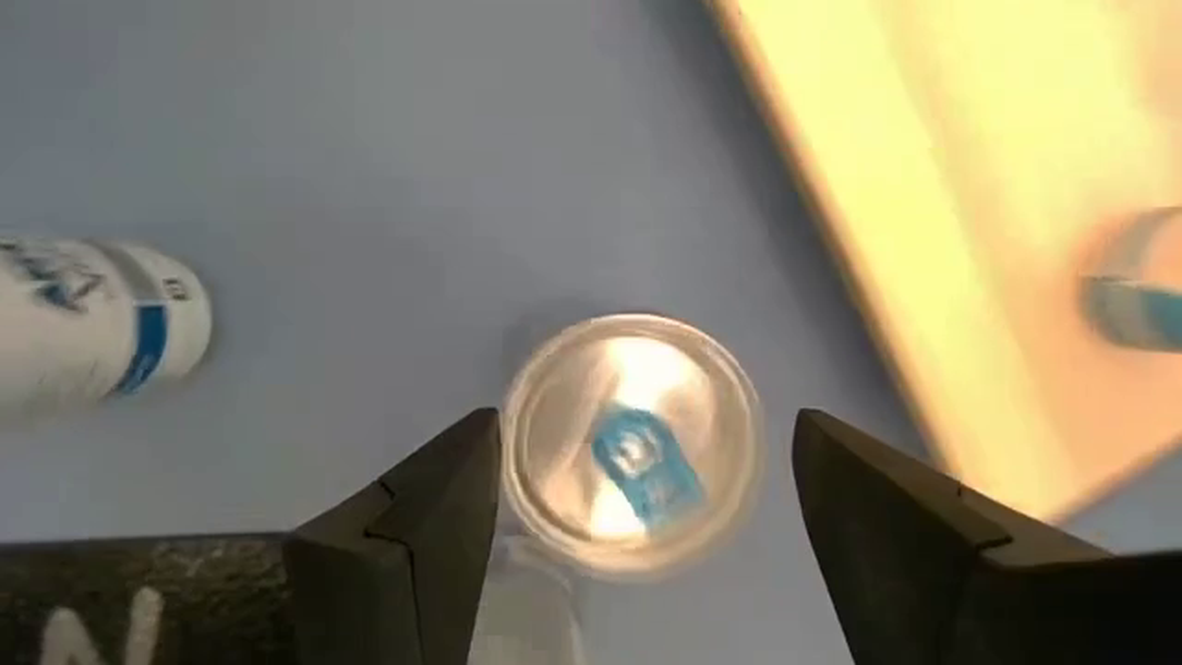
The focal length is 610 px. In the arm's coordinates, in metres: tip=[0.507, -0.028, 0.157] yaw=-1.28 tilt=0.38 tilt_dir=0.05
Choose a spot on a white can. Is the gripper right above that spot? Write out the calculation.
White can: pixel (104, 305)
Spot straight below the gripper: (589, 381)
Error right in the image ≈ -0.149 m
Error up in the image ≈ 0.027 m
Image right, in the arm's axes = (cos(yaw), sin(yaw)) = (cos(-1.28), sin(-1.28)) = (0.287, -0.958)
Image up, in the arm's axes = (-sin(yaw), cos(yaw)) = (0.958, 0.287)
Move = error right × image right + error up × image up = -0.149 × (0.287, -0.958) + 0.027 × (0.958, 0.287) = (-0.017, 0.150) m
New position = tip + move = (0.507, -0.028) + (-0.017, 0.150) = (0.490, 0.122) m
Length of the move = √((-0.017)² + 0.150²) = 0.151 m
Lined up (within 0.02 m)? 0.151 ≥ 0.02, so no
